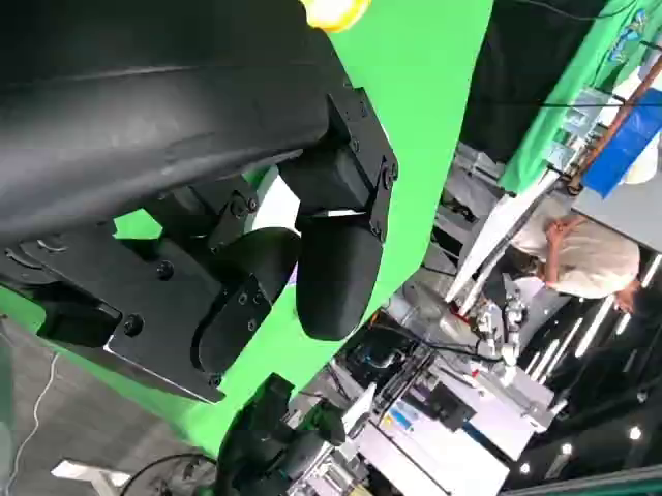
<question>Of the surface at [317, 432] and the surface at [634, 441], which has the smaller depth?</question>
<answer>surface at [317, 432]</answer>
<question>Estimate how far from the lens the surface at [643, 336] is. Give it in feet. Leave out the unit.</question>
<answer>12.5</answer>
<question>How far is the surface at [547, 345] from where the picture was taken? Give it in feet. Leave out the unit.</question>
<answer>14.1</answer>
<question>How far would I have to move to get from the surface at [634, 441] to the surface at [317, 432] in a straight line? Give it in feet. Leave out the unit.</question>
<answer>14.3</answer>
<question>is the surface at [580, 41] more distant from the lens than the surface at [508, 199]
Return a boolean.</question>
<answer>false</answer>
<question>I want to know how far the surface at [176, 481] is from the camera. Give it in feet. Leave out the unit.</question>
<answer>6.9</answer>
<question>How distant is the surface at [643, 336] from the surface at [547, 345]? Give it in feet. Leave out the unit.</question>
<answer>2.8</answer>
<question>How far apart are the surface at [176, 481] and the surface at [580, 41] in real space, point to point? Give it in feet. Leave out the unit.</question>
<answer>8.1</answer>
